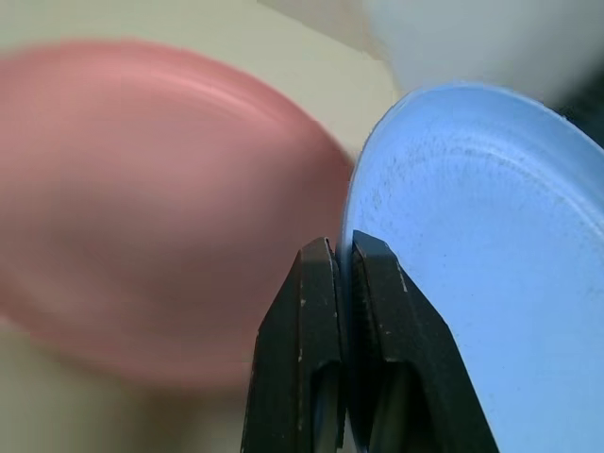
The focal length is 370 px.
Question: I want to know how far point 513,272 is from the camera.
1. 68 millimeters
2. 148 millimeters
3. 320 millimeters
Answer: 2.

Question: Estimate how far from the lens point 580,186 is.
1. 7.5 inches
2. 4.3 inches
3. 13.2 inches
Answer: 1.

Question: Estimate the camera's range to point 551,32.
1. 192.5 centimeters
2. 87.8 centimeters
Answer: 2.

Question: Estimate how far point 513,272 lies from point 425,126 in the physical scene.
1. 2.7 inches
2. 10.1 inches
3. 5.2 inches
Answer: 1.

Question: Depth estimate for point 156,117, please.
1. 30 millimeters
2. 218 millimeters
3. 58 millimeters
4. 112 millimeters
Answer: 2.

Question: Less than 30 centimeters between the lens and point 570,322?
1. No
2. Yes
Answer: 2.

